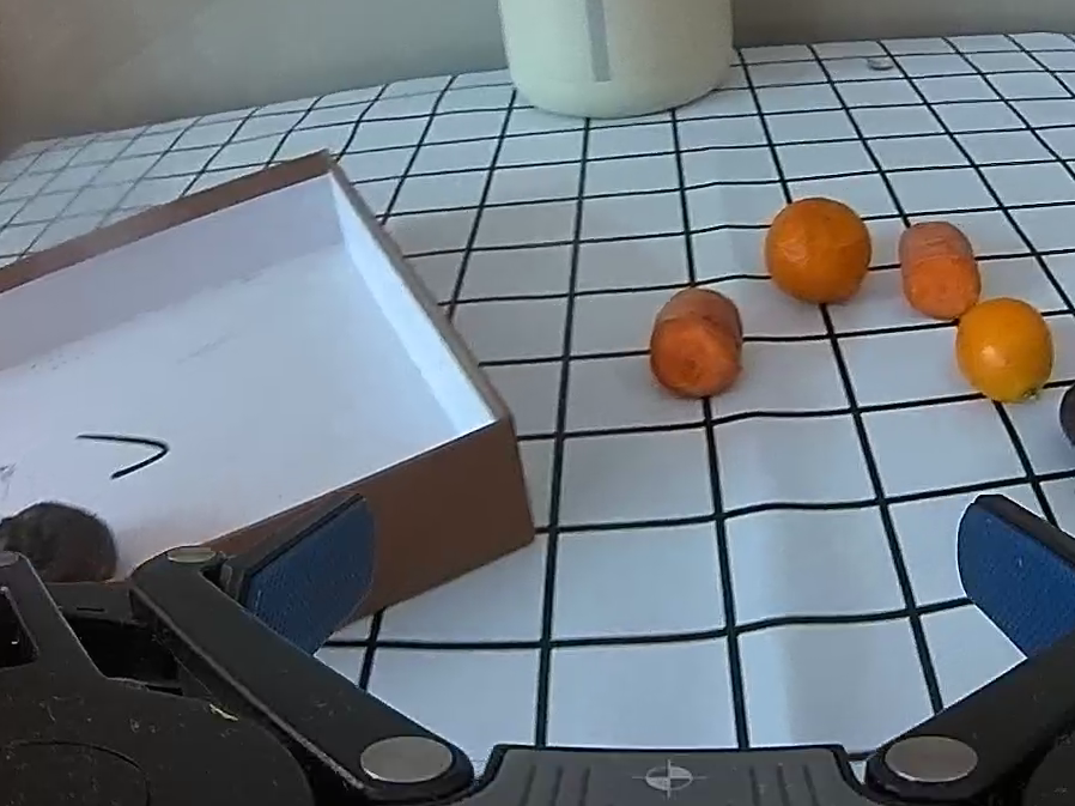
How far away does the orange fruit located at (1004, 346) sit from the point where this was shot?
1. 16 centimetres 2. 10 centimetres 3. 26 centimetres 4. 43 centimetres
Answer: 3
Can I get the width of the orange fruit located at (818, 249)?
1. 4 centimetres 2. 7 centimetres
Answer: 1
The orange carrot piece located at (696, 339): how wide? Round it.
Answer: 3 centimetres.
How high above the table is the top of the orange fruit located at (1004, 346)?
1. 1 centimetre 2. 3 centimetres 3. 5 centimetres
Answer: 2
